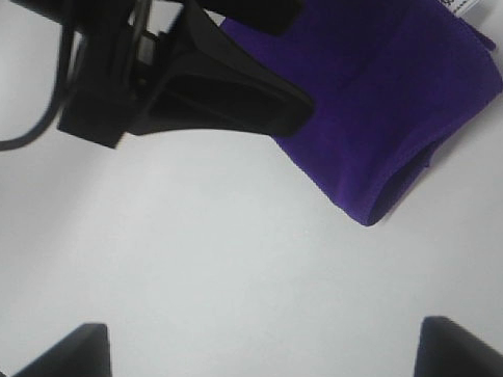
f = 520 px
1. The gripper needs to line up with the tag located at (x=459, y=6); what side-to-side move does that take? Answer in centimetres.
Right: 13.3 cm
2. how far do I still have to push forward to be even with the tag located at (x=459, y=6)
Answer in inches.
10.2 in
